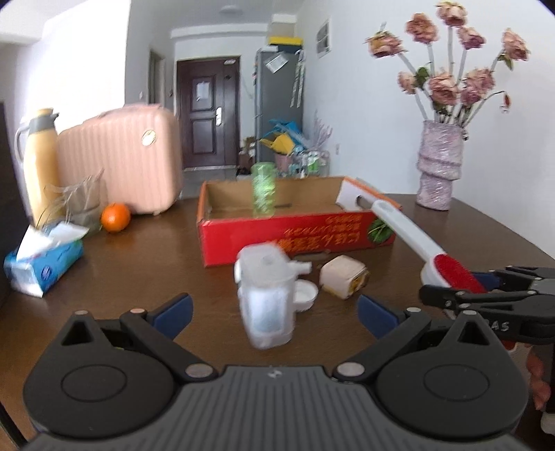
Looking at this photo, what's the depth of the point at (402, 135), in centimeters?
Approximately 109cm.
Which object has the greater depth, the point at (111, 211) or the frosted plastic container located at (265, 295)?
My answer is the point at (111, 211).
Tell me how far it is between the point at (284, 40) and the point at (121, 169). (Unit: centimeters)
I'd say 315cm.
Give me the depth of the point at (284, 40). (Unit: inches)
That's 103in.
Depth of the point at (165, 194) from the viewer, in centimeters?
53cm from the camera.
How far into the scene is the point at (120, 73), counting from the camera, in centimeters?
198cm.
